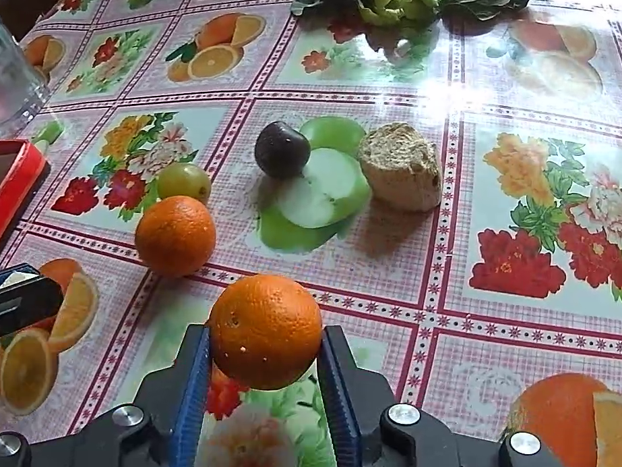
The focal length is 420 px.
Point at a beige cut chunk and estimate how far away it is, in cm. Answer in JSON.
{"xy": [398, 162], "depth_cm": 15.8}
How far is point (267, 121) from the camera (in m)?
0.235
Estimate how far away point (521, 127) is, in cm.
18.0
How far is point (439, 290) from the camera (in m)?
0.149
